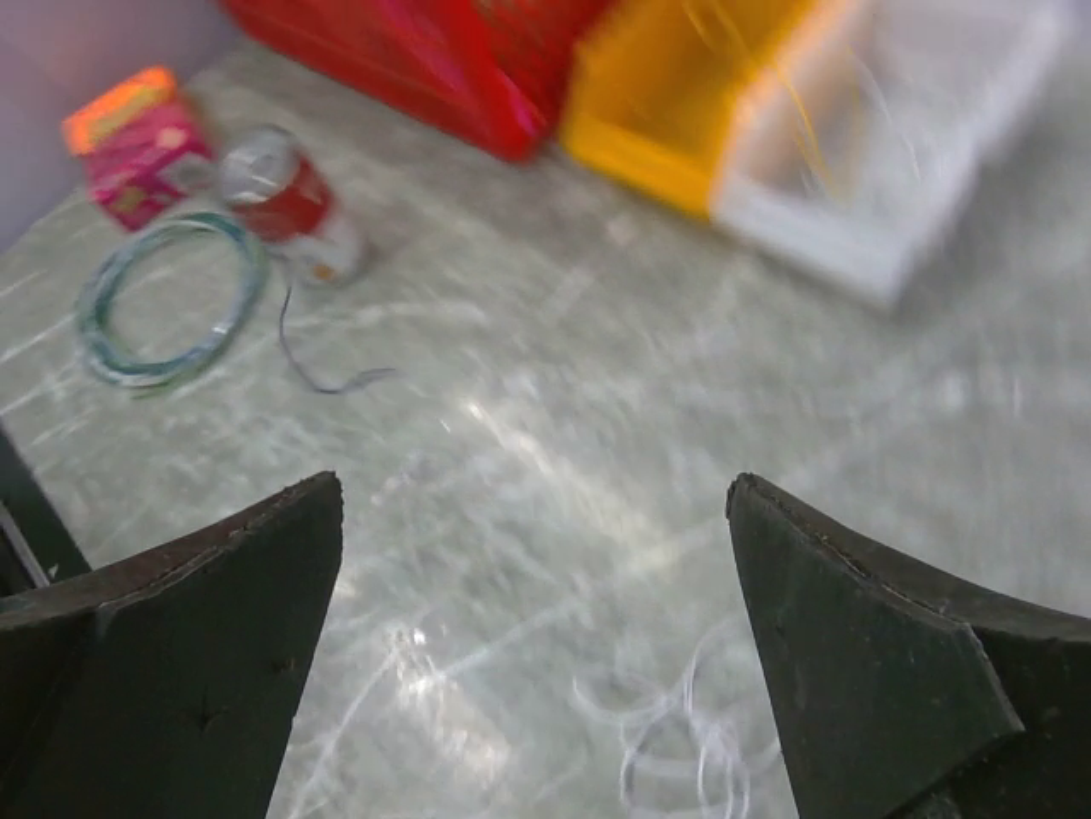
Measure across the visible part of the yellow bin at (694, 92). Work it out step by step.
Real size ~ 17.8 cm
Edges: (566, 109), (832, 109)
Size in pixels = 832 - 566 = 266 px
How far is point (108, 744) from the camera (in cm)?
7.3
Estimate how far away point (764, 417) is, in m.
0.392
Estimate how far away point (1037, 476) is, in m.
0.344
